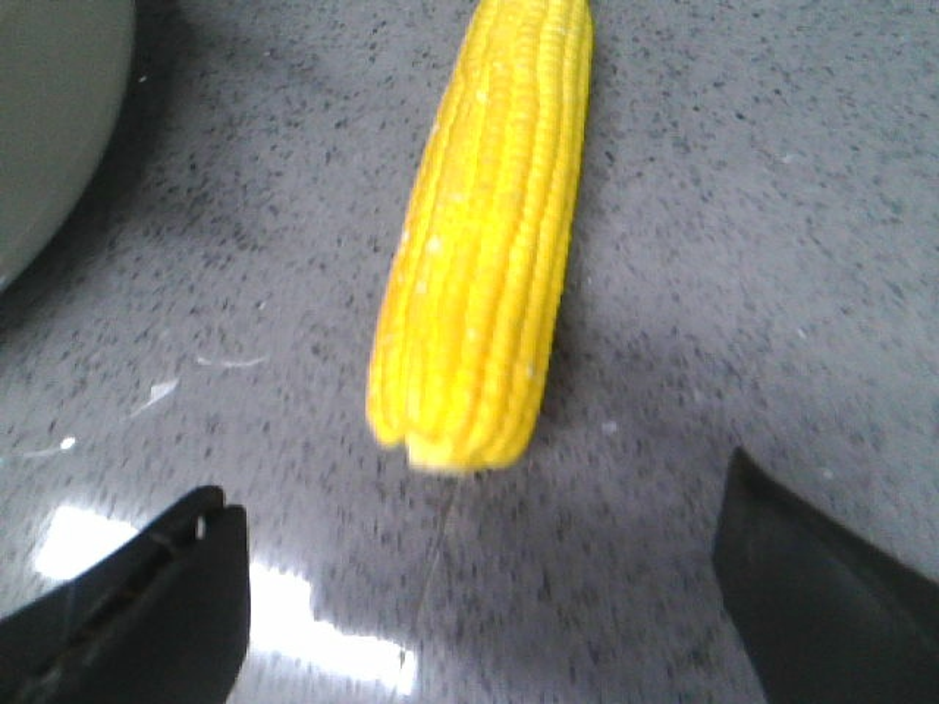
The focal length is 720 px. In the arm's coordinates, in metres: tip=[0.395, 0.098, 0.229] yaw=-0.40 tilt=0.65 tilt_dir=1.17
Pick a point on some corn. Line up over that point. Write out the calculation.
Corn: pixel (458, 370)
Where the gripper would land: (481, 542)
Gap right in the image ≈ -0.006 m
Gap up in the image ≈ 0.043 m
Image right, in the arm's axes = (cos(yaw), sin(yaw)) = (cos(-0.40), sin(-0.40)) = (0.921, -0.389)
Image up, in the arm's axes = (-sin(yaw), cos(yaw)) = (0.389, 0.921)
Move = gap right × image right + gap up × image up = -0.006 × (0.921, -0.389) + 0.043 × (0.389, 0.921) = (0.011, 0.042) m
Target = tip + move = (0.395, 0.098) + (0.011, 0.042) = (0.406, 0.140) m
Length of the move = √(0.011² + 0.042²) = 0.043 m
Already lined up (within 0.02 m)? 0.043 ≥ 0.02, so no
